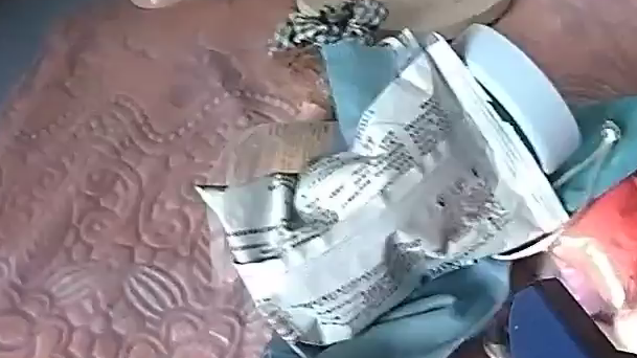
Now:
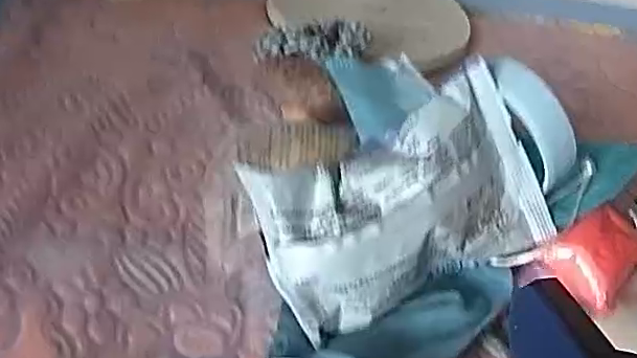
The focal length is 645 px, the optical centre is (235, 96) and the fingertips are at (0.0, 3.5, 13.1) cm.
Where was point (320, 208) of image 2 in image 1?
[276, 224]
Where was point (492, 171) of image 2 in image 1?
[474, 159]
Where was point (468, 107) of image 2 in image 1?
[431, 92]
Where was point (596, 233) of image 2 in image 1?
[615, 215]
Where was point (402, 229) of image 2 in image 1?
[353, 242]
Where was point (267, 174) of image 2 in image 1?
[221, 192]
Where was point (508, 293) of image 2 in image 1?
[506, 294]
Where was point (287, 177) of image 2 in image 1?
[239, 194]
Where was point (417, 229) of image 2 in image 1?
[373, 239]
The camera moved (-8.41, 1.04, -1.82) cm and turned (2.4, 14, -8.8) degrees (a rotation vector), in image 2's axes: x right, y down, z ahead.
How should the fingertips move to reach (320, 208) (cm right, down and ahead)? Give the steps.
In image 1: (276, 224)
Lens distortion: small
Without the rotation = (276, 224) rotated by (-2.4, -14, 8.8) degrees = (94, 248)
Disparity in x = 94 − 320 = -226 px
Pixels from centre = 94 − 235 = -141 px
Depth = (focal length × move right − pixels from centre × move ahead) ÷ disparity = (645 × (-8.41) − (-141) × (-1.82)) ÷ (-226) = (-5424.45 − 256.62) ÷ (-226) = -5681.07 ÷ (-226) = 25.1 cm
Right of the camera = (x − centre x) × depth ÷ focal length = (320 − 235) × 25.1 ÷ 645 = 3.3 cm
Down from the camera = (y − centre y) × depth ÷ focal length = (208 − 96) × 25.1 ÷ 645 = 4.4 cm
Offset = (right, down, depth) − fingertips = (3.3, 4.4, 25.1) − (0.0, 3.5, 13.1) = (3.3, 0.9, 12.0) cm
Between the fingers? no
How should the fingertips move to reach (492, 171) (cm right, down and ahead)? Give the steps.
In image 1: (474, 159)
Lens distortion: large, but it mostly cancels out here
Without the rotation = (474, 159) rotated by (-2.4, -14, 8.8) degrees = (294, 205)
Disparity in x = 294 − 492 = -198 px
Pixels from centre = 294 − 235 = 59 px
Depth = (focal length × move right − pixels from centre × move ahead) ÷ disparity = (645 × (-8.41) − 59 × (-1.82)) ÷ (-198) = (-5424.45 − (-107.38)) ÷ (-198) = -5317.07 ÷ (-198) = 26.9 cm
Right of the camera ≈ 11.3 cm
Down from the camera ≈ 3.3 cm
Offset = (right, down, depth) − fingertips = (11.3, 3.3, 26.9) − (0.0, 3.5, 13.1) = (11.3, -0.2, 13.8) cm
Between the fingers? no
